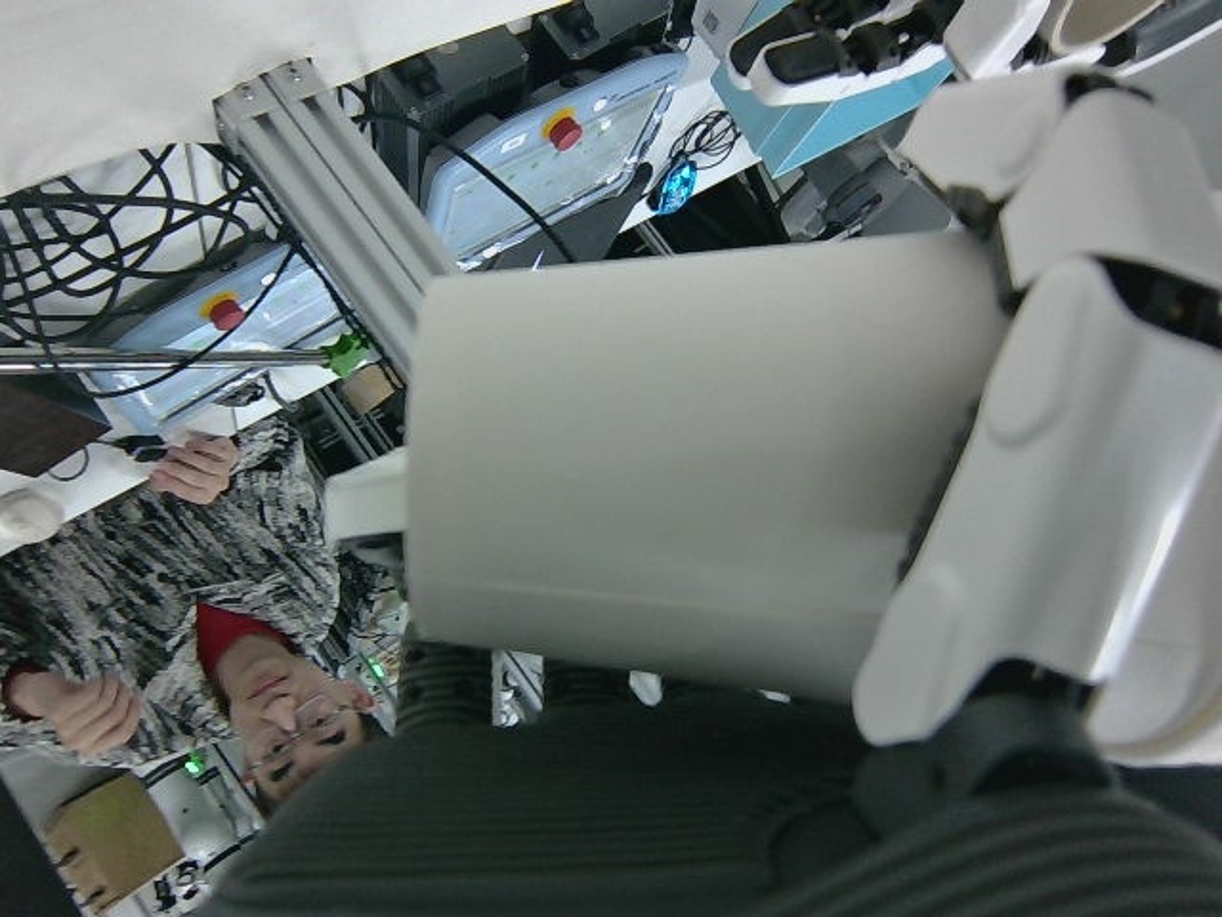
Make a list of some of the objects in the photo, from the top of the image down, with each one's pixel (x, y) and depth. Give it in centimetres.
- red emergency stop button: [564, 134]; 77.2 cm
- red emergency stop button: [226, 314]; 78.3 cm
- metal rod: [12, 360]; 61.9 cm

